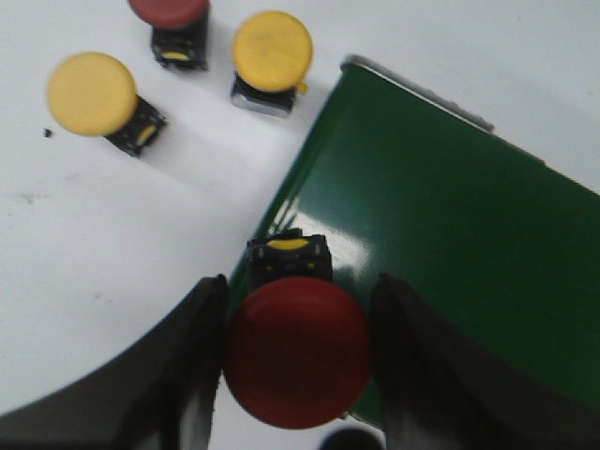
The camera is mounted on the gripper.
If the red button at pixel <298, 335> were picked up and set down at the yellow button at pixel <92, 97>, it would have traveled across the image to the left.
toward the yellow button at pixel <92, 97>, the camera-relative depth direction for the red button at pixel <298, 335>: farther
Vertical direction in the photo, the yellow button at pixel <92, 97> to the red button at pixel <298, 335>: down.
